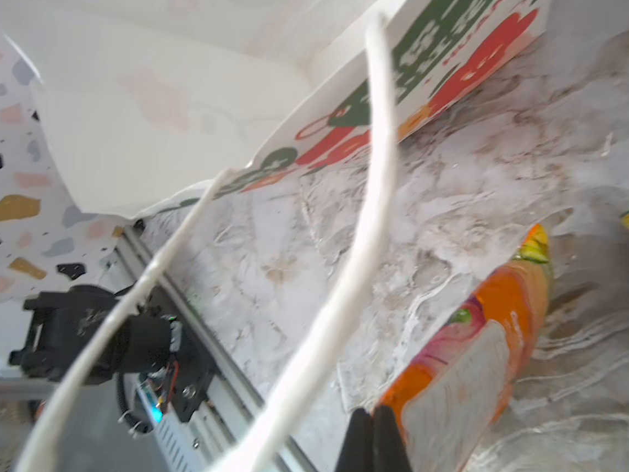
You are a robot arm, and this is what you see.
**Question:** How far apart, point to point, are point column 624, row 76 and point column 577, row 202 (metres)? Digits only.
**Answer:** 0.091

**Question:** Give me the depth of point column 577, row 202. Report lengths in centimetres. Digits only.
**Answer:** 22.4

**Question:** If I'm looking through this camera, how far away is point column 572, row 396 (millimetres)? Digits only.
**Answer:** 203

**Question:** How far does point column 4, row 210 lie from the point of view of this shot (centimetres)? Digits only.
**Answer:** 64.7

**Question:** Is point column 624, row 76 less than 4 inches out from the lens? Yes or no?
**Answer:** no

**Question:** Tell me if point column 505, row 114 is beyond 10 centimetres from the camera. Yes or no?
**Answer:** yes

